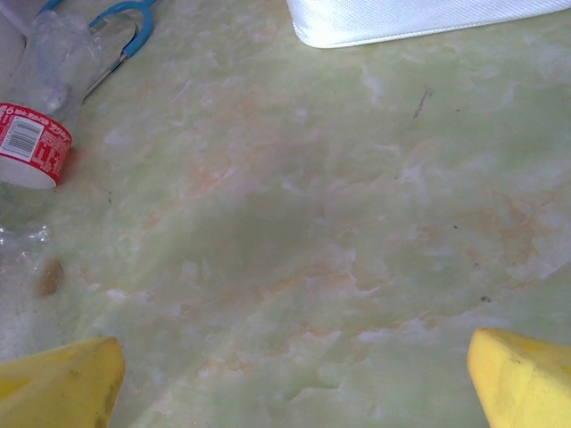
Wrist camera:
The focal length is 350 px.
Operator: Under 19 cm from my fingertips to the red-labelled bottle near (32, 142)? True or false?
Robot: False
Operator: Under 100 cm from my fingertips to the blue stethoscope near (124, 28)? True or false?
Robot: True
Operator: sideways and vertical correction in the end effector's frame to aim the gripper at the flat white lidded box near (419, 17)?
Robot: Right: 9.2 cm, up: 9.7 cm
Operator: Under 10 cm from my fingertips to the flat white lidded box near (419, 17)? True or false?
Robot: False
